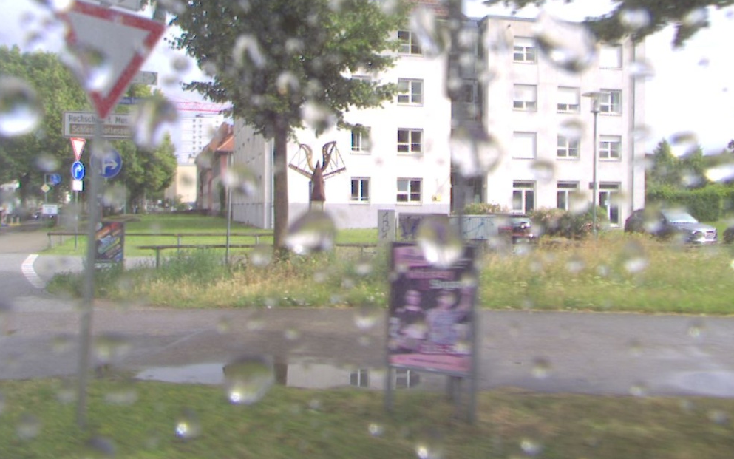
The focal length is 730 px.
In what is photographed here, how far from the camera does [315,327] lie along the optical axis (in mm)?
9159

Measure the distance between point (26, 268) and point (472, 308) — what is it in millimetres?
15696

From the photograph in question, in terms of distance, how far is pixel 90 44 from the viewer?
4661 mm

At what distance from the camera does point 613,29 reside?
7305 mm

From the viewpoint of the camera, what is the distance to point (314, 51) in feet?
44.6

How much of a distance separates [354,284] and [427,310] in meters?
6.73

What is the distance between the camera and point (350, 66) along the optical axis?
13637 millimetres

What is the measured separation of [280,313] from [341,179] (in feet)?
98.7

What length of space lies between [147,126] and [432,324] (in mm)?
10695

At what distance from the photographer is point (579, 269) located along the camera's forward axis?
12445 mm

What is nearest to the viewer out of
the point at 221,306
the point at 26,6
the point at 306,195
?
the point at 26,6

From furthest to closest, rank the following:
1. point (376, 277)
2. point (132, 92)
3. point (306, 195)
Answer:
1. point (306, 195)
2. point (376, 277)
3. point (132, 92)

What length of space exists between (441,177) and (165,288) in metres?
30.3

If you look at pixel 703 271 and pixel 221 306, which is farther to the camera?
pixel 703 271

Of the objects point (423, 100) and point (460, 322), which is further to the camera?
point (423, 100)

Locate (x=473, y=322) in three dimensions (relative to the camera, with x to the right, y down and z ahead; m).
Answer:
(0.73, 0.61, 4.99)

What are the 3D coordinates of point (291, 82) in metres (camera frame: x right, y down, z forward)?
(-1.32, -2.48, 12.68)

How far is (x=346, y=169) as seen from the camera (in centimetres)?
3995

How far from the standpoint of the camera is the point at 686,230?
29.0 meters

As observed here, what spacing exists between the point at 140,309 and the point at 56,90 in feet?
21.2

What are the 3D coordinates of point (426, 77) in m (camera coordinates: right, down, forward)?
(3.43, -8.34, 41.12)

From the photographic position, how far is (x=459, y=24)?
510cm

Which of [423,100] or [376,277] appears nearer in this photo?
[376,277]
